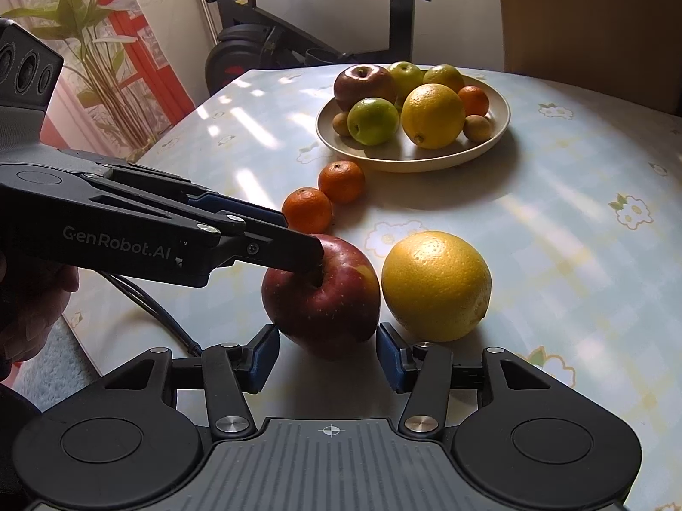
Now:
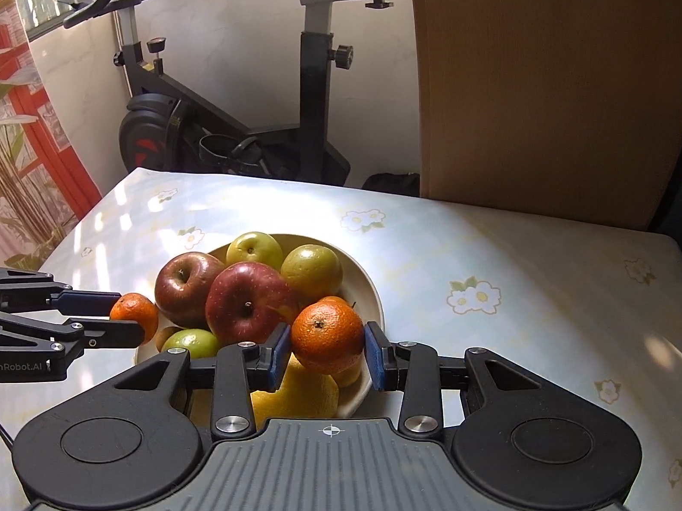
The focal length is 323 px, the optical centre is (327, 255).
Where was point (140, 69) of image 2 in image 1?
[233, 3]
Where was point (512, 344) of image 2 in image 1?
[585, 135]
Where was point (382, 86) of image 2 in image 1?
[453, 25]
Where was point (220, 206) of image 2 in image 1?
hidden
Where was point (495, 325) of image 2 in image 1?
[571, 126]
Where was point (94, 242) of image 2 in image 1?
[224, 109]
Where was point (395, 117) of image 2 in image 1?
[465, 52]
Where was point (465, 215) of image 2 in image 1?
[539, 81]
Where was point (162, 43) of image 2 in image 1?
out of view
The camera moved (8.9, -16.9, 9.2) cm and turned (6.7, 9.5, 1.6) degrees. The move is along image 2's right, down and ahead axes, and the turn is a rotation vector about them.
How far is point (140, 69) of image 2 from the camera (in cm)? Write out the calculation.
Match in image 1: (233, 3)
Lens distortion: too large to triangulate
Depth ~ 70.3 cm
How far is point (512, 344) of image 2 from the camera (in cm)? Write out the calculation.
Match in image 1: (585, 135)
Lens distortion: too large to triangulate
Depth ~ 20.4 cm
